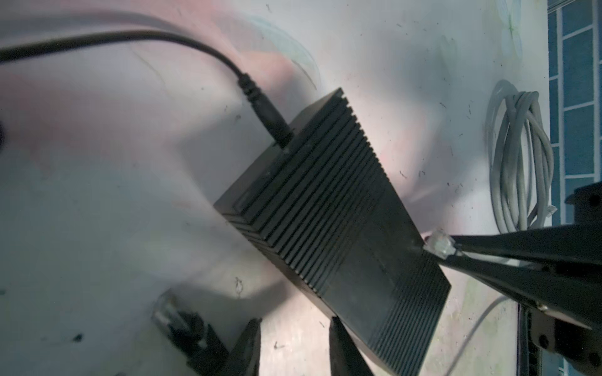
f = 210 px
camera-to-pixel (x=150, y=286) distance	0.08 m
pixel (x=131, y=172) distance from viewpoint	0.08 m
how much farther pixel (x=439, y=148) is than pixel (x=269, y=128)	0.08 m
